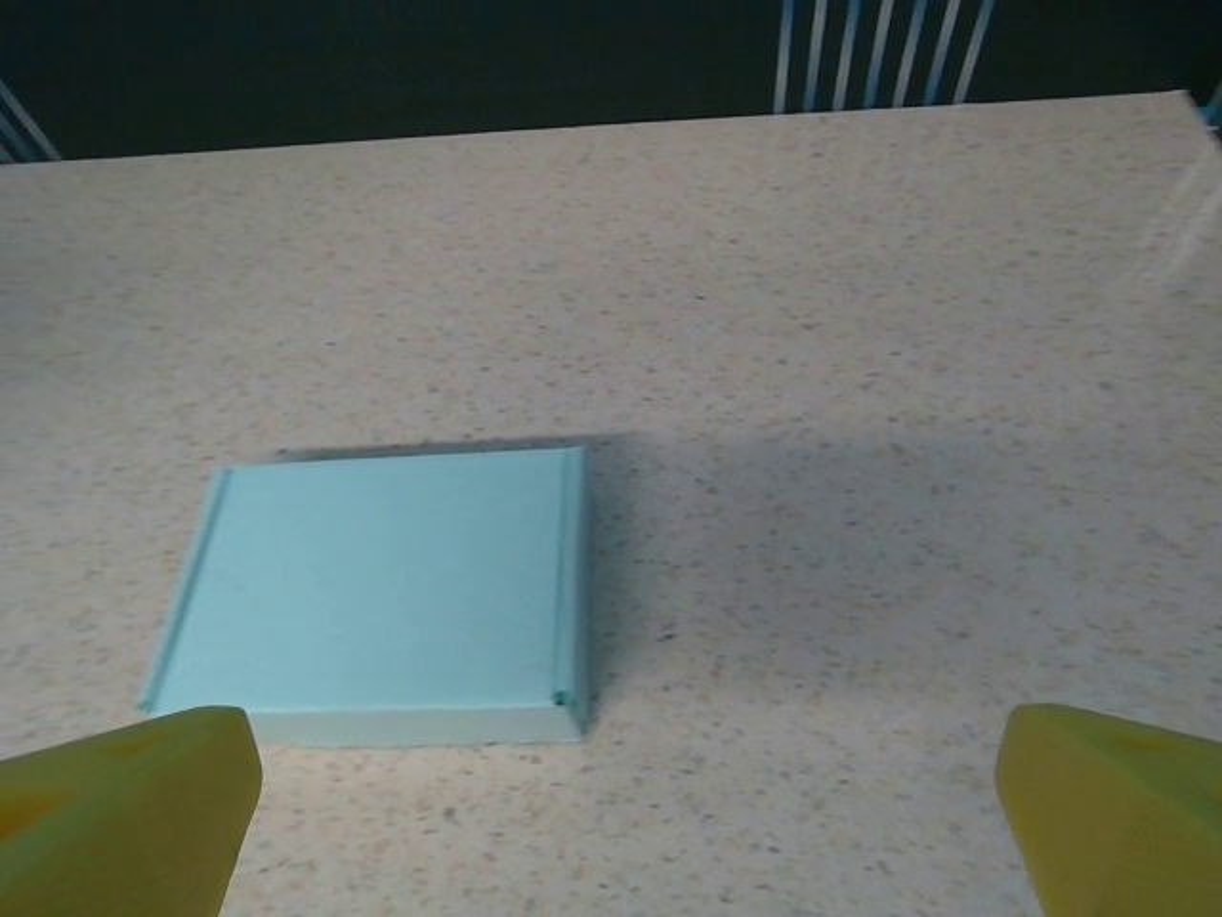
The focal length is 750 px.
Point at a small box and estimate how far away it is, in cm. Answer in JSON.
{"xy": [367, 600], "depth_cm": 26.9}
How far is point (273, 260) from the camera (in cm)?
44.1
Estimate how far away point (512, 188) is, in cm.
45.7
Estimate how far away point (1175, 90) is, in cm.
45.0
